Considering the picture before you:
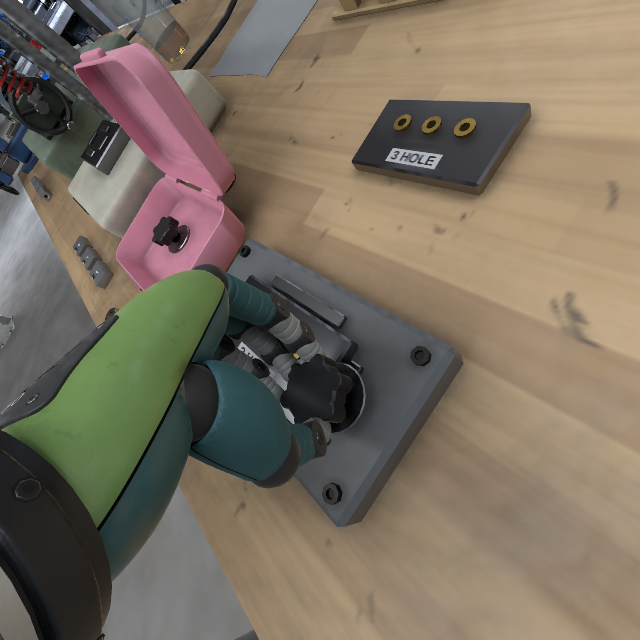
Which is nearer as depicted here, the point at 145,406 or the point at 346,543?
the point at 145,406

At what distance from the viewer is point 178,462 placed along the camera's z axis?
0.263 feet

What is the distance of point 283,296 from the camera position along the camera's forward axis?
0.896 ft

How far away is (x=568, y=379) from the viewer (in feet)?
0.62

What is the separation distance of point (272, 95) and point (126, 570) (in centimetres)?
204.2

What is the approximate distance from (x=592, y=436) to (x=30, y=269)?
5.59m

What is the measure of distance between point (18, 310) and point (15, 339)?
1.607ft

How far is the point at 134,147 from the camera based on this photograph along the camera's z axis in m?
0.52

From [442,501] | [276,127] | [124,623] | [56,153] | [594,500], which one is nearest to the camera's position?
[594,500]

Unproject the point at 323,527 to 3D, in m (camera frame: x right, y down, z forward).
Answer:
(0.002, 0.145, 0.238)

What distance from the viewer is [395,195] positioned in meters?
0.30

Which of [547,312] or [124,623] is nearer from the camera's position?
[547,312]

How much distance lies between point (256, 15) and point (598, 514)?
2.620 feet

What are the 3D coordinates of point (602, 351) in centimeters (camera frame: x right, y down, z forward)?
(15.3, 1.7, 18.4)

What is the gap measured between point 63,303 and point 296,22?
11.884ft

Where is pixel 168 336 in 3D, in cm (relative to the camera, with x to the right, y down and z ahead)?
(-4.2, 0.5, 9.5)

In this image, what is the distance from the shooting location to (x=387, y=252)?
283mm

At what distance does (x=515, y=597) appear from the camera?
0.565 feet

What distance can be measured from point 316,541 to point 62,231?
3.104 ft

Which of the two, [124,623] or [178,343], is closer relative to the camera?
[178,343]

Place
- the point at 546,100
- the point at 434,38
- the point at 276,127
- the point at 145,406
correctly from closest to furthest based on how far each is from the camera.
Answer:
1. the point at 145,406
2. the point at 546,100
3. the point at 434,38
4. the point at 276,127

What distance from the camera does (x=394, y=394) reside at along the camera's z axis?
21.0cm

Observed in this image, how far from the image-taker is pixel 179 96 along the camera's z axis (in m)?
0.29
